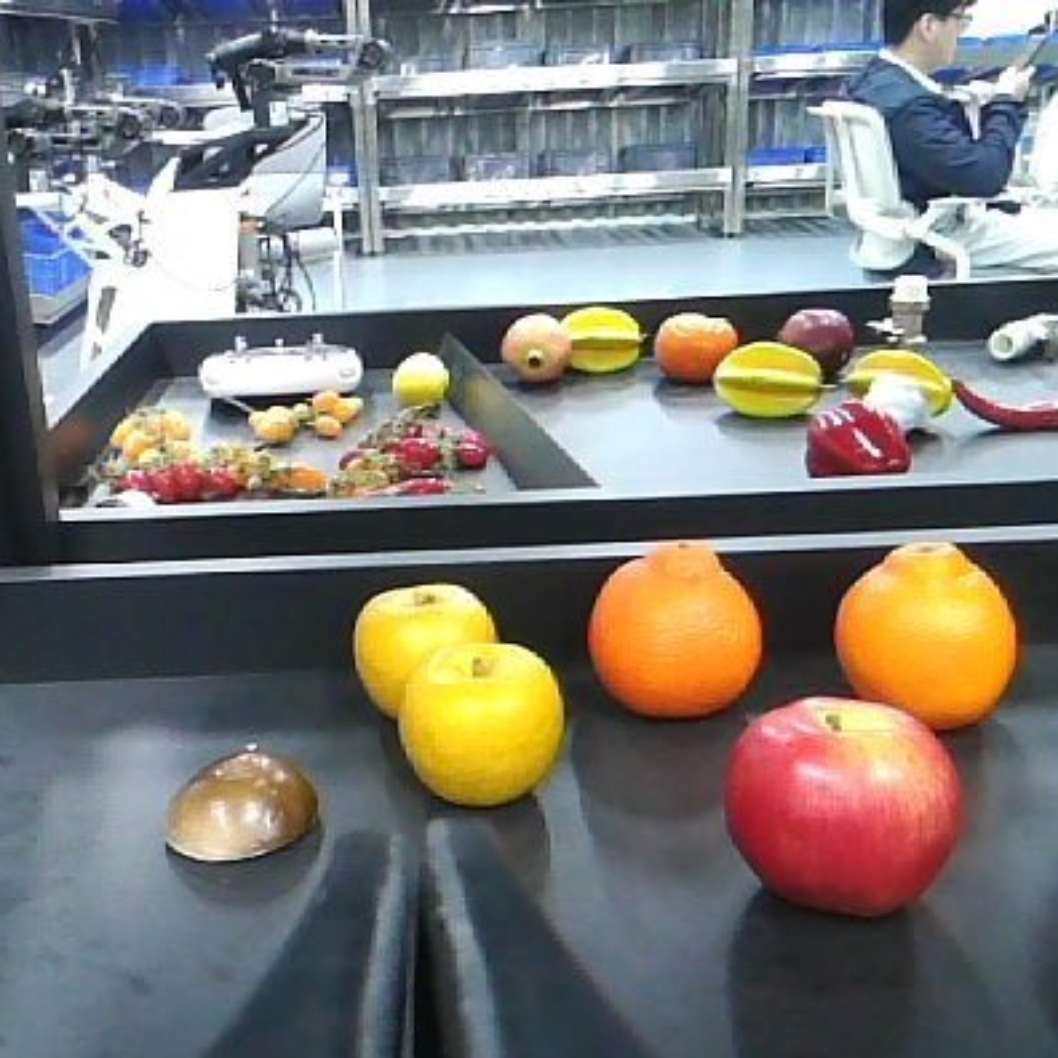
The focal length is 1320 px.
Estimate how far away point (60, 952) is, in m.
0.56
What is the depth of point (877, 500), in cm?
90.6
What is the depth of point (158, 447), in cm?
124.4
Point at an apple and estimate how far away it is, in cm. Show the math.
Position in the image: (845, 800)
Opposite edges: (826, 910), (861, 702)
Apparent size = sqrt((861 - 826)^2 + (910 - 702)^2) = 211 px
True size ≈ 9.0 cm
Depth = focal length * true size / apparent size = 1320 * 9.0 / 211 = 56.3 cm
